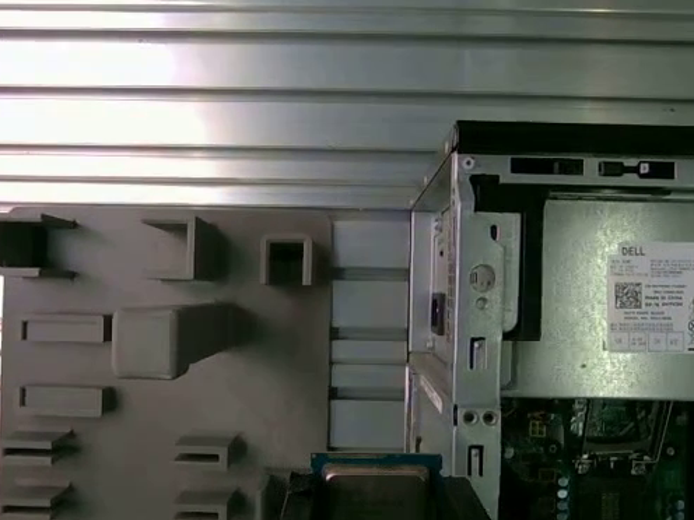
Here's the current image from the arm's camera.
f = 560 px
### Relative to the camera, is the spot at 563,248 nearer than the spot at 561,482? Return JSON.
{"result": true}

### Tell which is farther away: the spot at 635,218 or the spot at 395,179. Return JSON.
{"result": "spot at 395,179"}

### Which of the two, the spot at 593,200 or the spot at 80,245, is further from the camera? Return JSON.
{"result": "spot at 80,245"}

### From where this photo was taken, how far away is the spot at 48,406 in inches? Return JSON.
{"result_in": 13.9}

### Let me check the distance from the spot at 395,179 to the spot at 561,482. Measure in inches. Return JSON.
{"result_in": 8.7}

